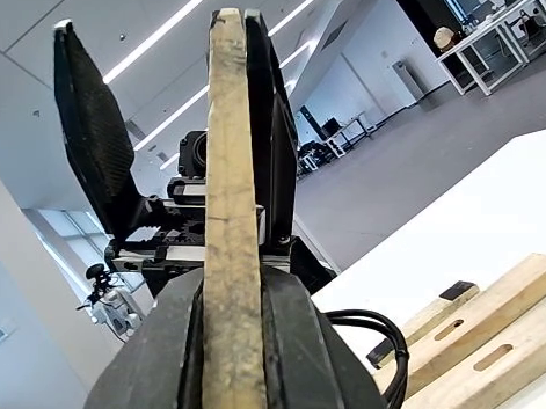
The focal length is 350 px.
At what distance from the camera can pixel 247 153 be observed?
10.5cm

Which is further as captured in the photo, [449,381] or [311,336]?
[449,381]

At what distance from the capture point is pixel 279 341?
6.3 cm

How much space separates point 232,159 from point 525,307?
32.4 cm

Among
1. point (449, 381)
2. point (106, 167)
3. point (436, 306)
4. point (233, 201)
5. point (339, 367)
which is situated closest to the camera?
point (339, 367)

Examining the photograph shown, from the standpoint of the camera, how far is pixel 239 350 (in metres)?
0.07

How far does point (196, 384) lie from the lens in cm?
6.0

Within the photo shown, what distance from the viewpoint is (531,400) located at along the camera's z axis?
241 millimetres

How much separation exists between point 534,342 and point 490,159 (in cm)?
50.8

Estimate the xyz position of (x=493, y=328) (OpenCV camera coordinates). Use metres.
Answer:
(0.188, 0.107, 0.312)

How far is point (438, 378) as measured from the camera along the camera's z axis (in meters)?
0.28

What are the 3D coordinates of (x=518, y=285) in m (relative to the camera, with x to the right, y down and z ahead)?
(0.212, 0.072, 0.323)

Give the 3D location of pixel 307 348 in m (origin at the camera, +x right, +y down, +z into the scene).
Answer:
(0.006, 0.026, 0.062)

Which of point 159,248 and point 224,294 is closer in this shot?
point 224,294

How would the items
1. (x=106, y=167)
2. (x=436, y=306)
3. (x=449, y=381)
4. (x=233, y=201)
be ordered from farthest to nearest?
(x=436, y=306) → (x=449, y=381) → (x=106, y=167) → (x=233, y=201)

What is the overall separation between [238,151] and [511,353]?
10.66 inches

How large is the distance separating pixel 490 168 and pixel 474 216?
156mm

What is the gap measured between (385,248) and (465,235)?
163 mm

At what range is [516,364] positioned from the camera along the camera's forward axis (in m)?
0.25

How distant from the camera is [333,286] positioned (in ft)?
2.20

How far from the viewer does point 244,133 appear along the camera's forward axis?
0.11 meters

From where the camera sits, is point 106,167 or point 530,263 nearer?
point 106,167

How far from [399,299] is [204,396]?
45.7cm
